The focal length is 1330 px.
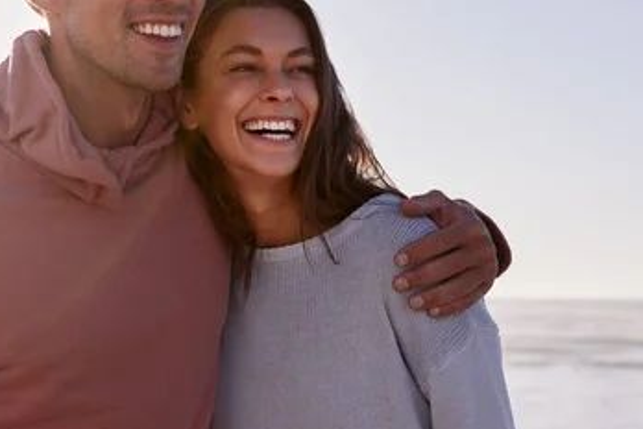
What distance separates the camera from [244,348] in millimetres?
2713

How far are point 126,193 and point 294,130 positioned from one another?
39 centimetres

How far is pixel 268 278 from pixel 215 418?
313 millimetres

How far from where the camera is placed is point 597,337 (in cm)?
1819

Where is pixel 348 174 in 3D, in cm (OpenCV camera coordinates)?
(6, -8, 280)

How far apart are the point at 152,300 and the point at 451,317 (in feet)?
1.87

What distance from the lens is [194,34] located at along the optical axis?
287 cm

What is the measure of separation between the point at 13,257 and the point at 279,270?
1.88 feet

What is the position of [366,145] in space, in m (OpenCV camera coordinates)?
(0.10, -0.15, 2.92)

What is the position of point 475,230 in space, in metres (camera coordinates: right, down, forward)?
(0.31, 0.03, 2.64)

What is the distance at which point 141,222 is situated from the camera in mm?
2599

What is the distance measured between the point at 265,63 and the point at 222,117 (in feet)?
0.47

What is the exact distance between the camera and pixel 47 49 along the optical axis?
2799 mm

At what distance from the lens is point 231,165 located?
283cm

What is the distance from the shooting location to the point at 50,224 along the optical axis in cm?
245

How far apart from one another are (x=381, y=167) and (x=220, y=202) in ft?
1.19

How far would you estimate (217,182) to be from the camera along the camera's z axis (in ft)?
9.34

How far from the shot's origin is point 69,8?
2.73 metres

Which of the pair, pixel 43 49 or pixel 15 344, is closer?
pixel 15 344
